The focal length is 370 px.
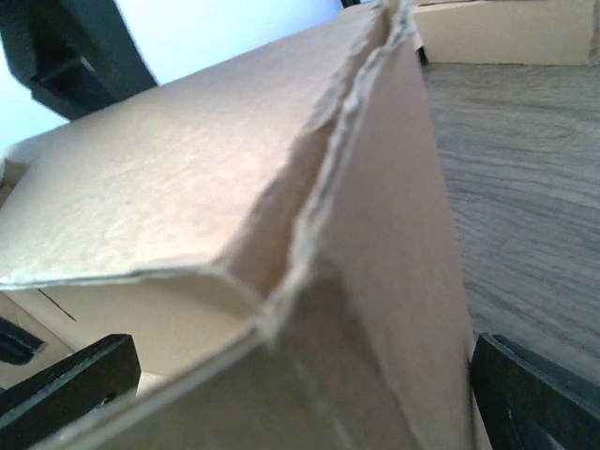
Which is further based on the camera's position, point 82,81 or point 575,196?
point 575,196

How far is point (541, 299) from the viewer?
18.8 cm

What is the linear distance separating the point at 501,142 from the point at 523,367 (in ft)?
0.830

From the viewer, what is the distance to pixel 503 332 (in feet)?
0.614

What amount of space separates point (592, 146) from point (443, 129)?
11.6 centimetres

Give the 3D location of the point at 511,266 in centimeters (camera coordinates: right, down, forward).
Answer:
(12.3, 2.4, 20.9)

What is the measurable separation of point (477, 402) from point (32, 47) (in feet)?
0.535

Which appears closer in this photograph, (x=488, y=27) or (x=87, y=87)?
(x=87, y=87)

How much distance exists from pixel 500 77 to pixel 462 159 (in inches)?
4.48

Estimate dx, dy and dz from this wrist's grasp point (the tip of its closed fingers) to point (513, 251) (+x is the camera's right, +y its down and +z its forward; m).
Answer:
(0.125, -0.019, 0.119)

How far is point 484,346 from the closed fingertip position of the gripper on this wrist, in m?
0.044

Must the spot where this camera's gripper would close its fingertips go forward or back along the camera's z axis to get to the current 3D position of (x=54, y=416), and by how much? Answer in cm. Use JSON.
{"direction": "back", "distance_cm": 3.2}

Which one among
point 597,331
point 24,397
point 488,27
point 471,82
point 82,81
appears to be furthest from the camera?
point 471,82

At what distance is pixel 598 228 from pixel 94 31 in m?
0.245

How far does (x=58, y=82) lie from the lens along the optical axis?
4.99 inches

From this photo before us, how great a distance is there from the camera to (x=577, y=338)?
6.63 inches

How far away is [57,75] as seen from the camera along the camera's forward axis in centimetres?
12.5

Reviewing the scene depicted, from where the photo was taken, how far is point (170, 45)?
66.8 centimetres

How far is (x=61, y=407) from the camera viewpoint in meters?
0.064

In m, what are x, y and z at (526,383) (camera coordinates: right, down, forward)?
(0.044, 0.031, 0.070)

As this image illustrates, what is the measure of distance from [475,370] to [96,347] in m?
0.089

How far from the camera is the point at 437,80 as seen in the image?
1.285ft

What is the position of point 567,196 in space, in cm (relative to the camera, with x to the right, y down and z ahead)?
(16.4, -1.7, 22.0)

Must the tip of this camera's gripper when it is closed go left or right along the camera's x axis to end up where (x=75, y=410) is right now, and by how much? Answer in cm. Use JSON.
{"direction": "left", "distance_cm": 4.3}

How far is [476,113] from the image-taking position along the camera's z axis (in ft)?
1.044

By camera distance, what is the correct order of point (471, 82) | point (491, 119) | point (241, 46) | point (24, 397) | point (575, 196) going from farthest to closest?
1. point (241, 46)
2. point (471, 82)
3. point (491, 119)
4. point (575, 196)
5. point (24, 397)

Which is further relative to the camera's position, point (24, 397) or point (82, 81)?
point (82, 81)
